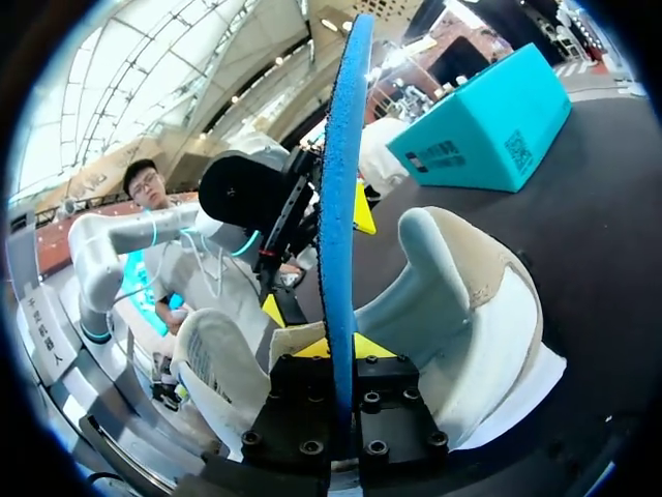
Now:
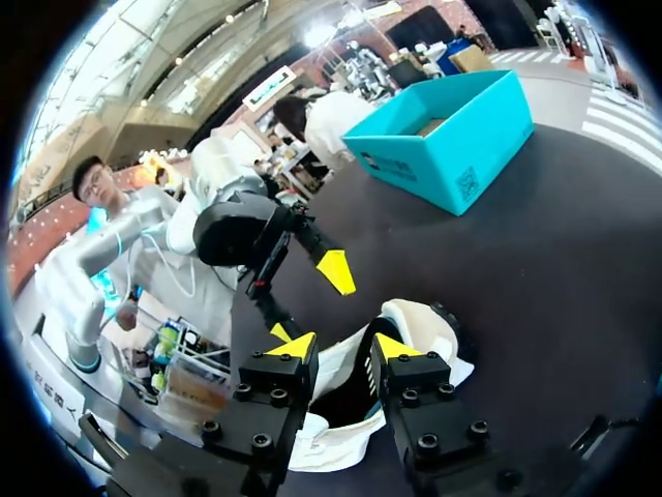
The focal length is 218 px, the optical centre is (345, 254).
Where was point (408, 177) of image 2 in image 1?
[455, 162]
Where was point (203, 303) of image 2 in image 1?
[237, 316]
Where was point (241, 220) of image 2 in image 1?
[248, 162]
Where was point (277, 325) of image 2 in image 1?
[270, 298]
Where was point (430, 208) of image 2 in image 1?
[484, 194]
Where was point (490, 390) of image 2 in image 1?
[596, 402]
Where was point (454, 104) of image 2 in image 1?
hidden
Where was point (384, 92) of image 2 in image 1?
hidden
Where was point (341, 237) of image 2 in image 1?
[387, 243]
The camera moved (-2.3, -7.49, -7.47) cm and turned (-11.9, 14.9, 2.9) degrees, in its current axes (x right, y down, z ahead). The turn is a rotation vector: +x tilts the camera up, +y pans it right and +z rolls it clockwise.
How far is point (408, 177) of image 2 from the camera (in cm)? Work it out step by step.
Same point in image 1: (455, 162)
Lens distortion: too large to triangulate
Depth by eye ≈ 36.7 cm
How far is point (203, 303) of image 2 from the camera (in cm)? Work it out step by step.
Same point in image 1: (237, 316)
Lens distortion: too large to triangulate
Depth by eye ≈ 70.5 cm
